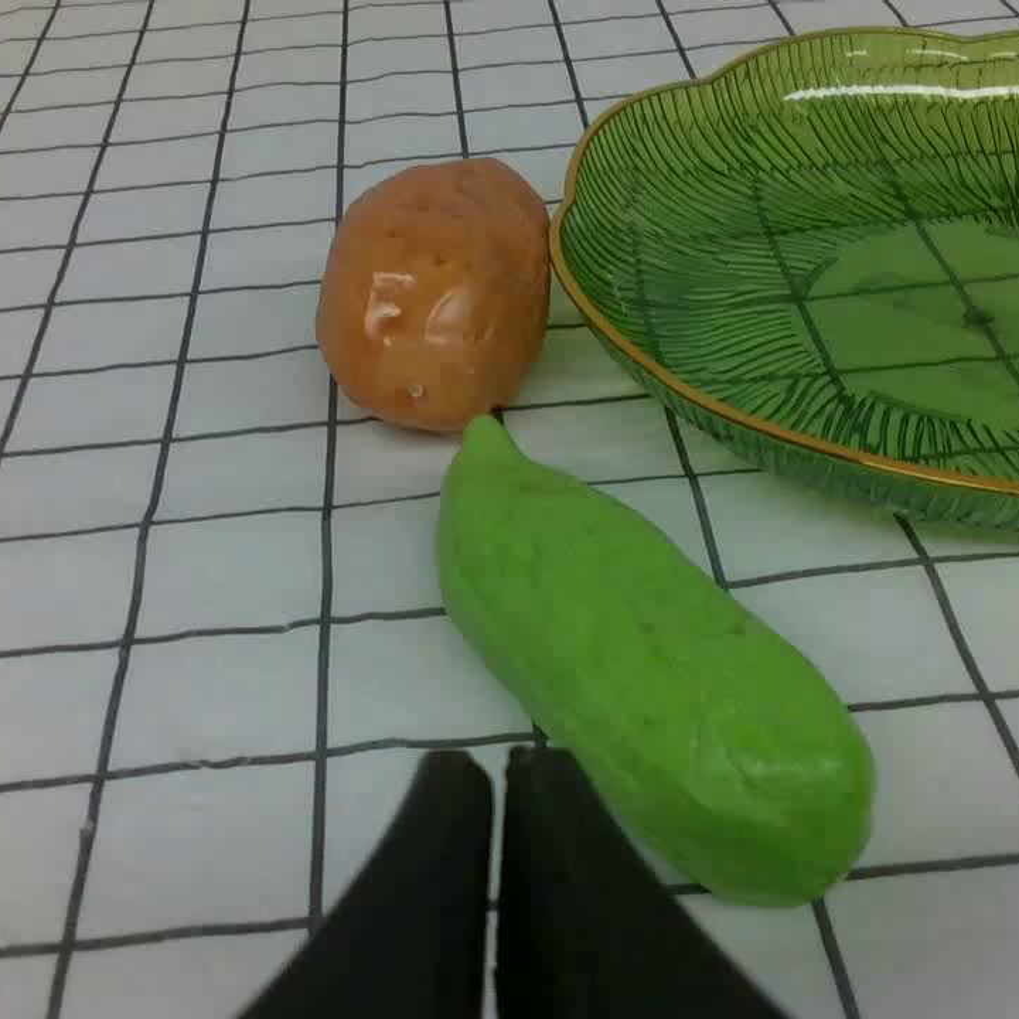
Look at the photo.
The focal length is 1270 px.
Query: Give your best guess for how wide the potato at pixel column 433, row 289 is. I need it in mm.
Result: 61 millimeters
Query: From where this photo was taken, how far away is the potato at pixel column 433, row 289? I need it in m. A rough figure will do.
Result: 0.32 meters
